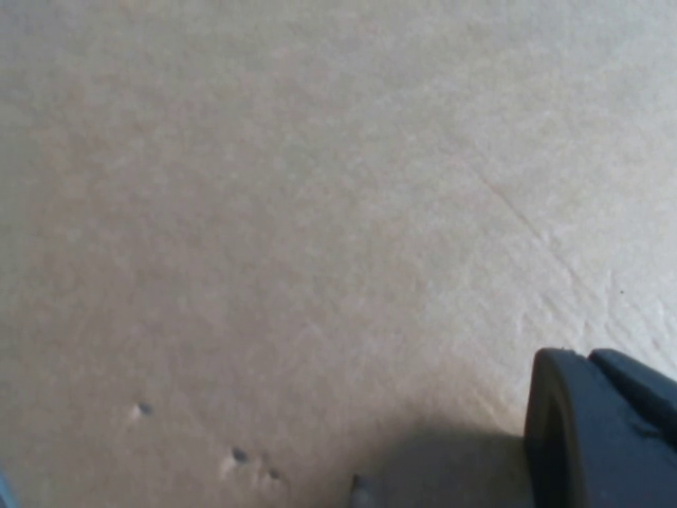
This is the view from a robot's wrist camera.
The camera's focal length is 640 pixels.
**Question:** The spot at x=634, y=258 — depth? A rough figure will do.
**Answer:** 15 cm

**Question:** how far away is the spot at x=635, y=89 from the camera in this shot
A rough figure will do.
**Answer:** 19 cm

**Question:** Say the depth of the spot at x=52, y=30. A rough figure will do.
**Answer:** 14 cm

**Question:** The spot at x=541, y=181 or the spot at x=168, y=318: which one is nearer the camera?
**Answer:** the spot at x=168, y=318

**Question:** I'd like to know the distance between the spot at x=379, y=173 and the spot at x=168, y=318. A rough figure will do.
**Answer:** 6 cm

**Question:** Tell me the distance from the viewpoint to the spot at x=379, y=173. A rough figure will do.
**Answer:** 14 cm

